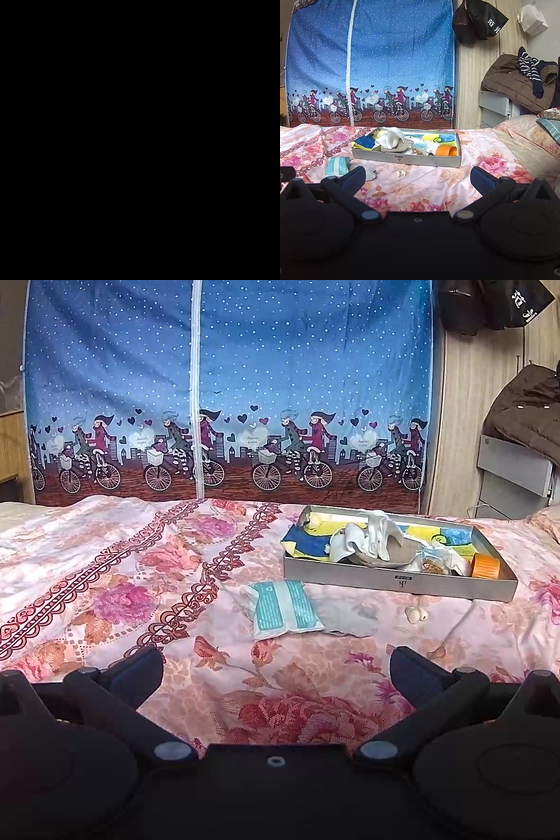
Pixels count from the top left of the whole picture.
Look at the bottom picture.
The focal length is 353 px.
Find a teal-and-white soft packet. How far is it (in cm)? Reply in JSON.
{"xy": [283, 610], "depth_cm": 41.7}
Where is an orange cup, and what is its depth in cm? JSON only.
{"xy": [487, 566], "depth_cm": 49.1}
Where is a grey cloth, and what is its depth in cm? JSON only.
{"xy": [344, 616], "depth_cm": 44.8}
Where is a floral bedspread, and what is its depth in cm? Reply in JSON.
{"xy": [37, 578], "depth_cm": 49.3}
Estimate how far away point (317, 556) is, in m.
0.609
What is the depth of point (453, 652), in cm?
38.0
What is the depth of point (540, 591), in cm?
50.1
